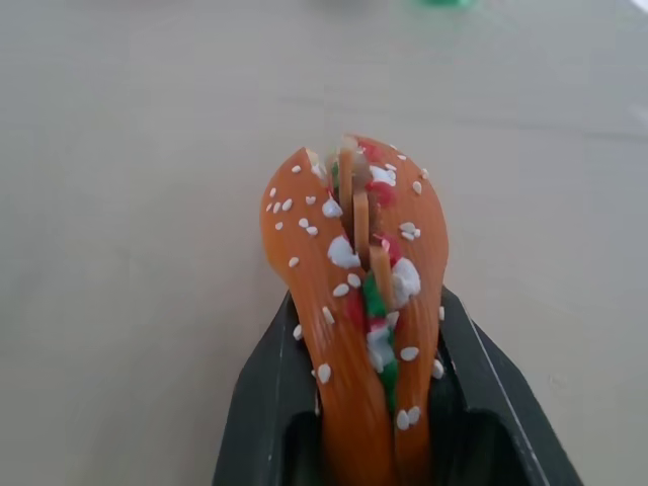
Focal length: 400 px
- Report the point-to-point distance between the point at (370,256) and the point at (260,358). Give it in cm.
- Approximately 2.5 centimeters.
- How far is it from the point at (415,212) over to the point at (278,340), in cm?
- Approximately 3.6 centimeters.
- How far back from the lens is the point at (474,330), in cm?
- Approximately 7.0 centimeters.
- In this photo, does the point at (370,256) lie less than 10 centimeters from the point the shot was taken from? (Y/N)
- Y.
- Find the depth of the point at (278,340). Give it in cm.
- Approximately 6.9 centimeters.
